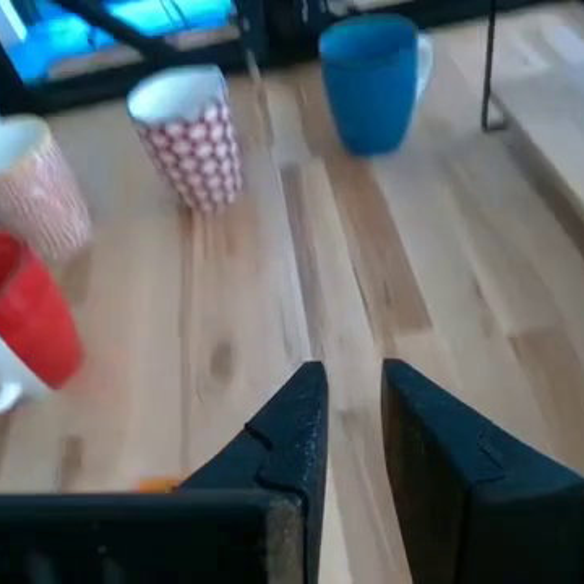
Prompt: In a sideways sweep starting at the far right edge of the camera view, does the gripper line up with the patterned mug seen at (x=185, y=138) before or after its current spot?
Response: after

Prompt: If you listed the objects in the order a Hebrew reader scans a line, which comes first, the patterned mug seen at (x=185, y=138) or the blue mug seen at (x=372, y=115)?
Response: the blue mug

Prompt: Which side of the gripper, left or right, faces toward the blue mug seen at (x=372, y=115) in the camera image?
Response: right

